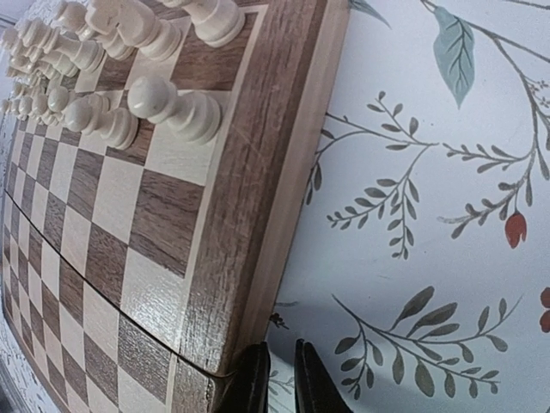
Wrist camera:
Is the pawn at pixel (x=192, y=115) within a radius of 10 centimeters around the gripper fingertips? Answer: Yes.
